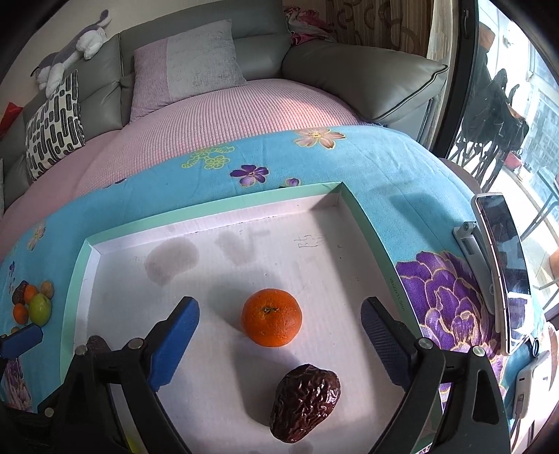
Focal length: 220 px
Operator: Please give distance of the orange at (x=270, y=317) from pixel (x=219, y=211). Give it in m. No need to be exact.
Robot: Best guess: 0.11 m.
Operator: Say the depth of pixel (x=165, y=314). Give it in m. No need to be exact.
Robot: It's about 0.15 m away.
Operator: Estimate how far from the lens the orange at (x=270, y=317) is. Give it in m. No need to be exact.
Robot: It's 0.12 m away.
